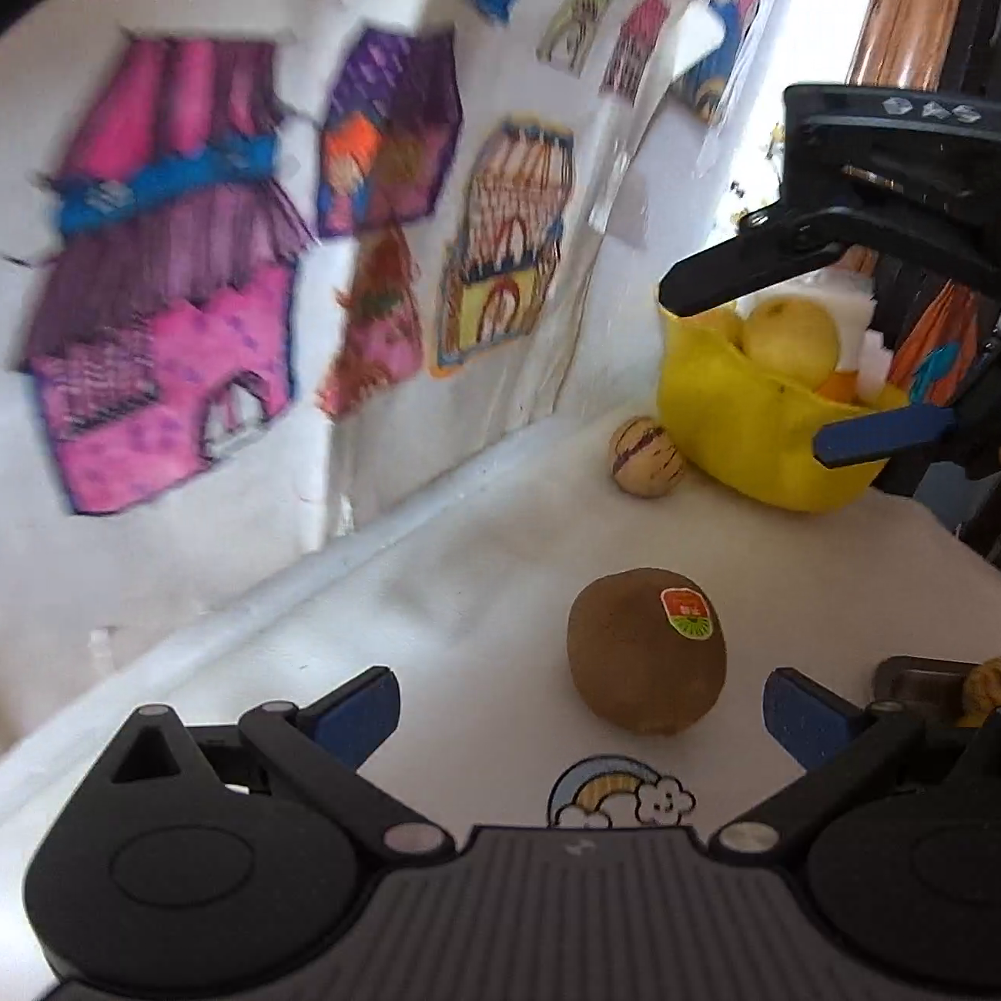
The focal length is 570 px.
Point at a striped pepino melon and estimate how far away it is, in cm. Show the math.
Position in the image: (644, 457)
Endpoints: (619, 427), (666, 494)
Span in the image = sqrt((666 - 619)^2 + (494 - 427)^2) = 82 px
Physical span: about 4.8 cm
Distance from the camera = focal length * physical span / span in the image = 570 * 4.8 / 82 = 33.4 cm
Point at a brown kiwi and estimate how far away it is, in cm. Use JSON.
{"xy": [647, 651], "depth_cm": 18.4}
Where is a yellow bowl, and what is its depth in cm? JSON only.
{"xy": [761, 430], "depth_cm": 32.4}
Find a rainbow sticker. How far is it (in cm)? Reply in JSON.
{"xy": [619, 793], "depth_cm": 18.0}
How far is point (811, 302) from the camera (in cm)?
27.6
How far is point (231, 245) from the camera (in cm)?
10.4
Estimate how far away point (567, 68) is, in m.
0.17
